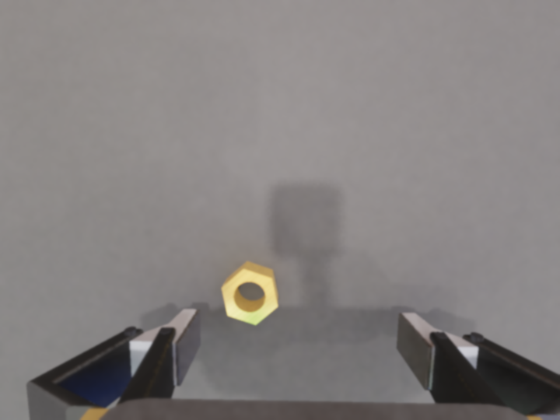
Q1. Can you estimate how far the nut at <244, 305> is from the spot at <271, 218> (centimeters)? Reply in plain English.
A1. Straight line: 4.8 cm.

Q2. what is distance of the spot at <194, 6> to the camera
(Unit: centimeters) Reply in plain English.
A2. I'd estimate 13.4 cm.

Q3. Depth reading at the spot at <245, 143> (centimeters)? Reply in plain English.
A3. 14.0 cm.

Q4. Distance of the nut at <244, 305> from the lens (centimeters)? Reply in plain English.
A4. Maybe 14.2 cm.

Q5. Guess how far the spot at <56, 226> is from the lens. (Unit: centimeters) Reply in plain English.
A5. That's 14.6 cm.

